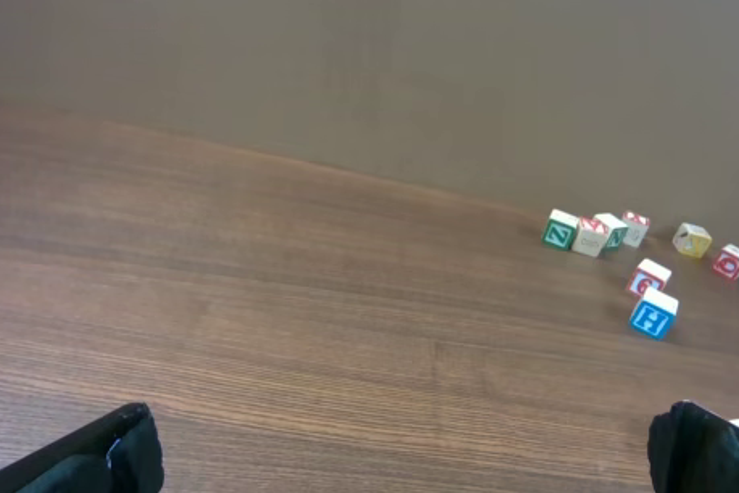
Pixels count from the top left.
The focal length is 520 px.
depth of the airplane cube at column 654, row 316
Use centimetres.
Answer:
45.8cm.
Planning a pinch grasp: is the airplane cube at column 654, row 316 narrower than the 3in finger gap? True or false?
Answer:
True.
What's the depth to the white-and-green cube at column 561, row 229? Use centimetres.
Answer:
56.7cm.
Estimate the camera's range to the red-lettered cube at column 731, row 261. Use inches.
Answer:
23.9in.
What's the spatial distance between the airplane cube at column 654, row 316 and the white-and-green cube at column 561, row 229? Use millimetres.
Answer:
145mm.
